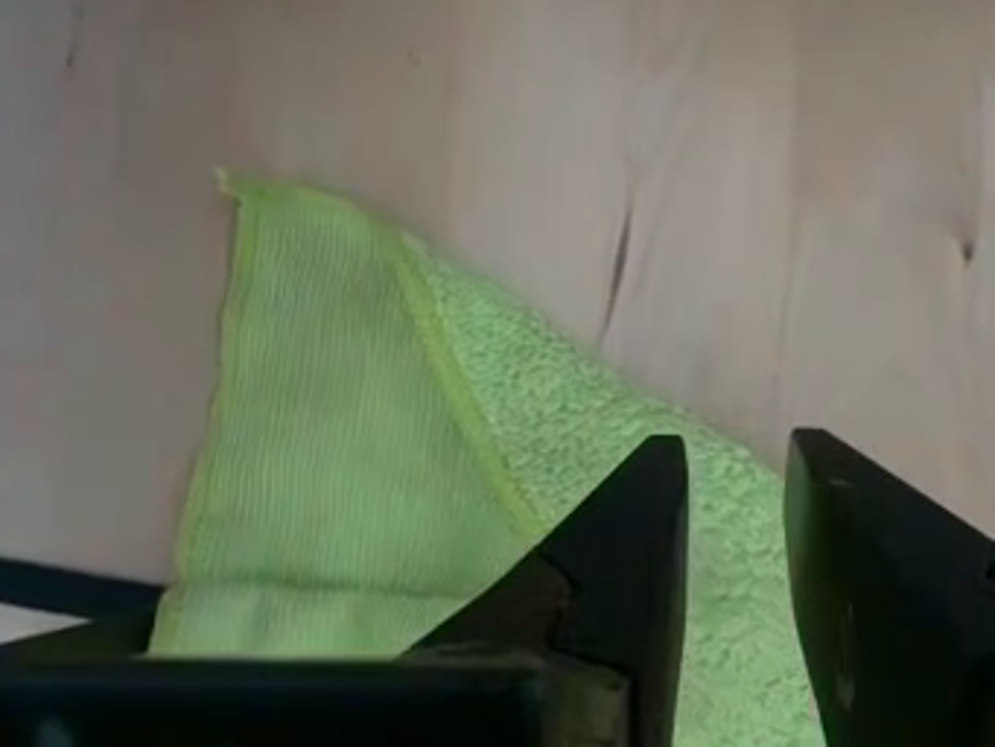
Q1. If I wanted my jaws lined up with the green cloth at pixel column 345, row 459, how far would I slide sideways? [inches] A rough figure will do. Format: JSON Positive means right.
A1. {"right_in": -3}

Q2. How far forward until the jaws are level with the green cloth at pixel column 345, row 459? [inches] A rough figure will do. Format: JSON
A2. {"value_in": 5}

